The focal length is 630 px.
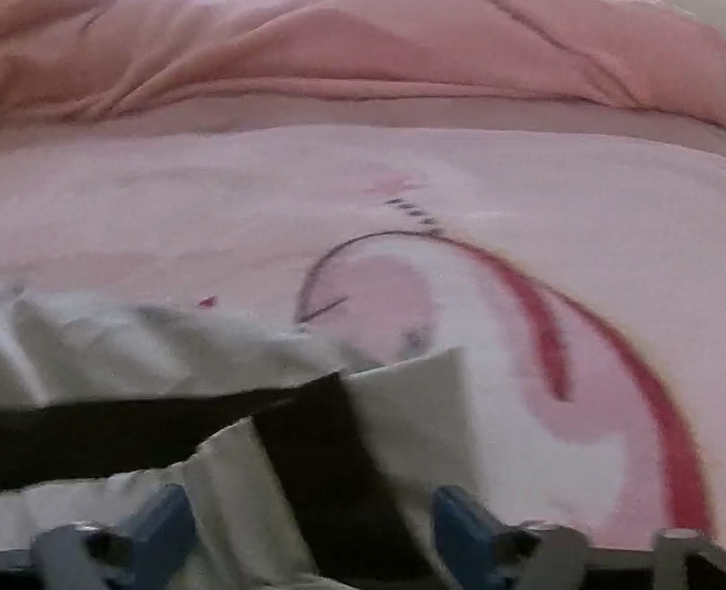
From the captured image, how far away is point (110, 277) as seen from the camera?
29.7 centimetres

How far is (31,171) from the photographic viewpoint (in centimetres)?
43.0

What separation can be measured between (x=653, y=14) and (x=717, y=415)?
25.39 inches

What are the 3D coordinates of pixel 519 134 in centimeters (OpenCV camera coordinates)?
(13.7, -14.1, 53.5)

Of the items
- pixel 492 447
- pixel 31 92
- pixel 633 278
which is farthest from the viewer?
pixel 31 92

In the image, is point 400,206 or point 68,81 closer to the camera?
point 400,206

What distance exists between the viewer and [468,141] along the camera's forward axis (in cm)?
50.4

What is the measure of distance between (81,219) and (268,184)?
4.73 inches

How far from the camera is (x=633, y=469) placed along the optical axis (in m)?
0.21

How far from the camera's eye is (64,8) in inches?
23.28

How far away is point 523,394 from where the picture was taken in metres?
0.24

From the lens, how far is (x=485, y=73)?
2.188 feet

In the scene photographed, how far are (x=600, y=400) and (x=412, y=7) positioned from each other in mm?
563

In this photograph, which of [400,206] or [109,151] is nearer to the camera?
[400,206]

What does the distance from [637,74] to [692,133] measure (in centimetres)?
9.8

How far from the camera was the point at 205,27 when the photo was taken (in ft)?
2.05

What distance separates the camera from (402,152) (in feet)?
1.56

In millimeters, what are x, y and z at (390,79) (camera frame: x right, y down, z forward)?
(32, -230, 654)

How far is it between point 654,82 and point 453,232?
50.2cm

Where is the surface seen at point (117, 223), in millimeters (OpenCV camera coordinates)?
(-140, -43, 348)

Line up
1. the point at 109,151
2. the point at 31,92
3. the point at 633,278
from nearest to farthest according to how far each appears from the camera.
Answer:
the point at 633,278 < the point at 109,151 < the point at 31,92

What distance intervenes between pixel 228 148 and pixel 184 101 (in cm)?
17.9

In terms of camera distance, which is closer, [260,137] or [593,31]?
[260,137]
